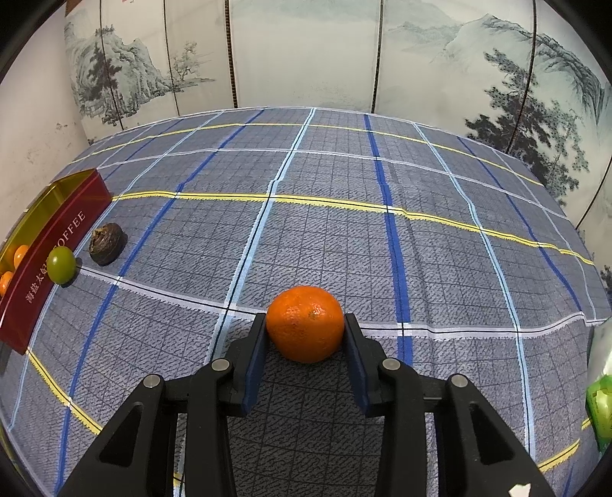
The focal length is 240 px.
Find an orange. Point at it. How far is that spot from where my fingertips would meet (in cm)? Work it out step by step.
Where the fingertips would meet: pixel (305, 324), depth: about 12.9 cm
Orange: pixel (306, 323), depth: about 9.9 cm
Forward = object depth - fingertip depth = 9.9 - 12.9 = -3.0 cm
Right of the fingertips: about 0.0 cm
Down from the fingertips: about -0.9 cm
Distance = sqrt(forward^2 + right^2 + down^2) = sqrt((-3.0)^2 + 0.0^2 + (-0.9)^2) = 3.1 cm
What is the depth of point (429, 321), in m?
0.126
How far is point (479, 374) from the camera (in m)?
0.099
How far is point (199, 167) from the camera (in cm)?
25.0
